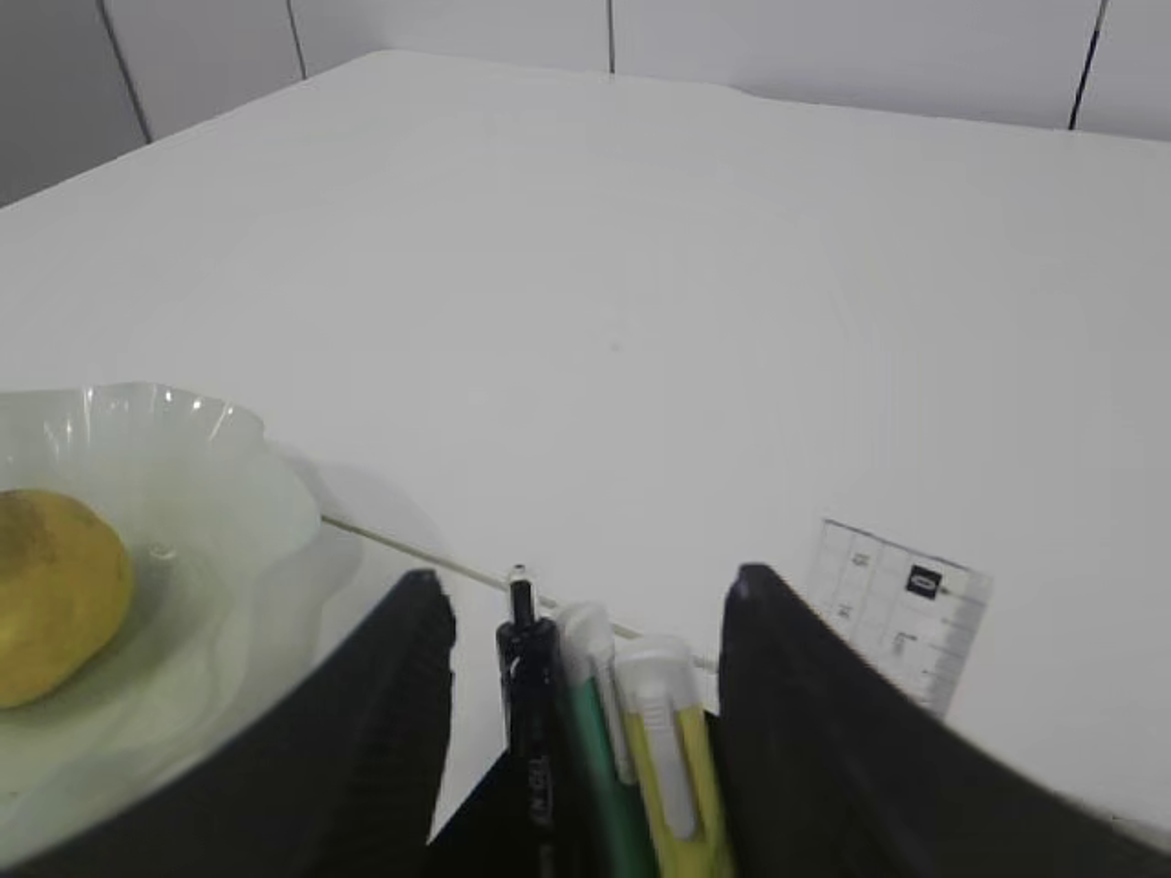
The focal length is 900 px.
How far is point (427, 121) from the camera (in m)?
0.813
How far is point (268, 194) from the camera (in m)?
0.687
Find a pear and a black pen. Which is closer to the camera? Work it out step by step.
Pear: pixel (57, 593), depth ≈ 29.6 cm
Black pen: pixel (531, 694), depth ≈ 16.7 cm
Depths: 16.7 < 29.6
Answer: black pen
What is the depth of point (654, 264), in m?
0.563
